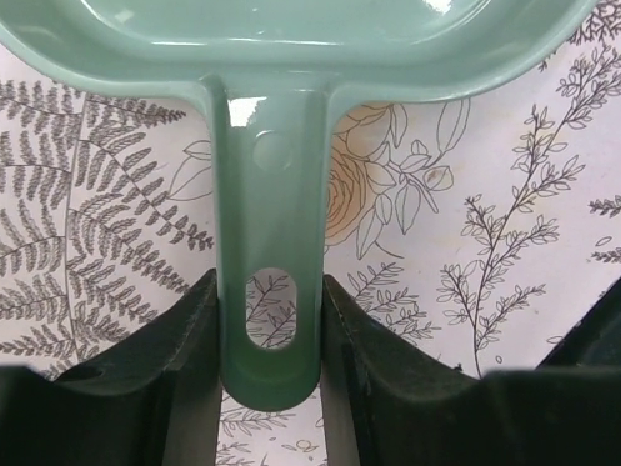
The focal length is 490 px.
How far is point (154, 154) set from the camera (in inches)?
5.86

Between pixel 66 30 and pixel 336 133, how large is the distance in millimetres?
78

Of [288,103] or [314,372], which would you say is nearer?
[314,372]

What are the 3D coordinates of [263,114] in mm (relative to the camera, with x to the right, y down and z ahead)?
(-11, -27, 110)

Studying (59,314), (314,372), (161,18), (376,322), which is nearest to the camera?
(314,372)

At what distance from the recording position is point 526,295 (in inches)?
7.10

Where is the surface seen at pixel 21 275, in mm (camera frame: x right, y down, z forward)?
(-104, 15, 169)

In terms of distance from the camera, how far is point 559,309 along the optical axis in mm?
184

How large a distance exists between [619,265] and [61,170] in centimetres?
19.0

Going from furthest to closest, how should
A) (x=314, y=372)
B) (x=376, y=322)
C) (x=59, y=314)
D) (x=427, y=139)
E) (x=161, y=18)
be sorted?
(x=59, y=314) > (x=427, y=139) > (x=161, y=18) > (x=376, y=322) > (x=314, y=372)

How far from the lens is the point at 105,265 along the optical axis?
168mm

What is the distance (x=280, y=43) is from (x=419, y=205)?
6.8 cm

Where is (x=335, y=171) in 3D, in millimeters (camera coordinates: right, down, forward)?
(8, -19, 154)

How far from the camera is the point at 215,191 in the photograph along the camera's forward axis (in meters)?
0.11

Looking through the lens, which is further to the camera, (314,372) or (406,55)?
(406,55)

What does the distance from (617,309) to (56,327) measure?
21.1 cm

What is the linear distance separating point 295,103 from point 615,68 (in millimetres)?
97

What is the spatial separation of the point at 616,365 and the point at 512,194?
98 mm

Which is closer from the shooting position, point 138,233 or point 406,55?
point 406,55

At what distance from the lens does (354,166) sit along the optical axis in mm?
154

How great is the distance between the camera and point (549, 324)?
187mm

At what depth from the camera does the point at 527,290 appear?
0.588ft

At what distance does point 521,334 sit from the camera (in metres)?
0.19
